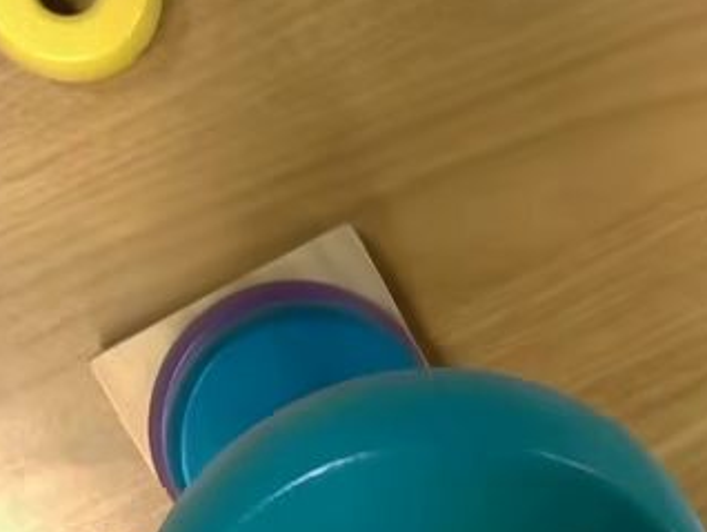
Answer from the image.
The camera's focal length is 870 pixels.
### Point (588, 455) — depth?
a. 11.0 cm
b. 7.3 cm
b

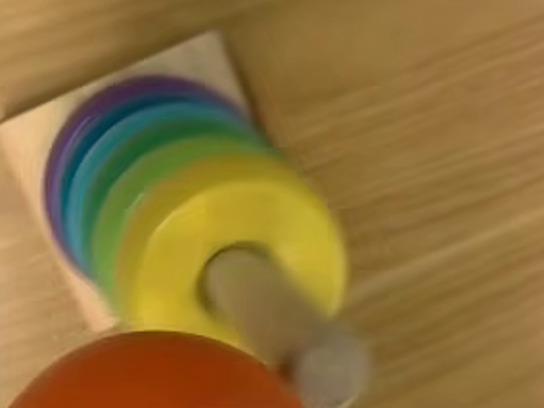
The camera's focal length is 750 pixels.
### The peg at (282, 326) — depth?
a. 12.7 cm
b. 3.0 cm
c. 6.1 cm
a

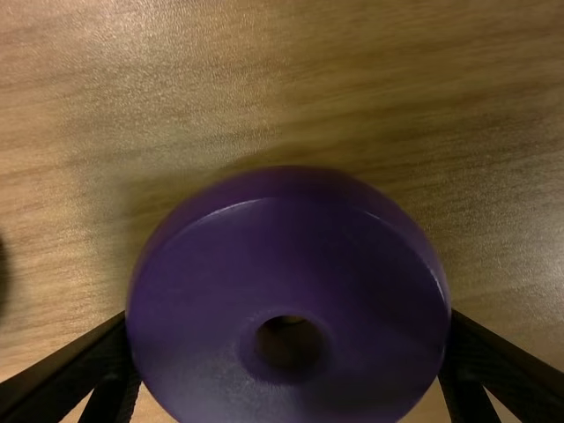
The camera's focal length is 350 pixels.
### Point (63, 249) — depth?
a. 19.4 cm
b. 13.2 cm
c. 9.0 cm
c

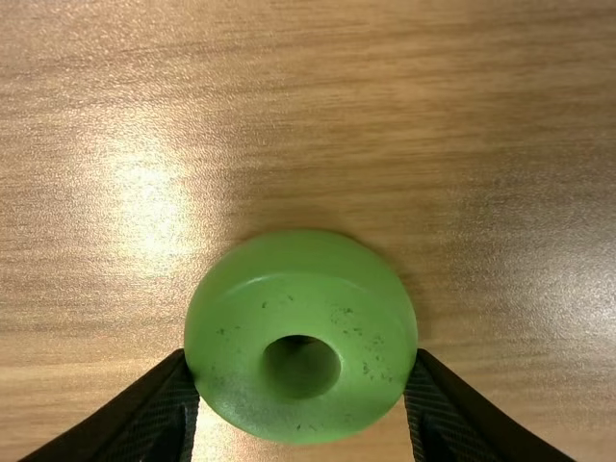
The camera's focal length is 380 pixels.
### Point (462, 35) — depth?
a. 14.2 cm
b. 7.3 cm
b

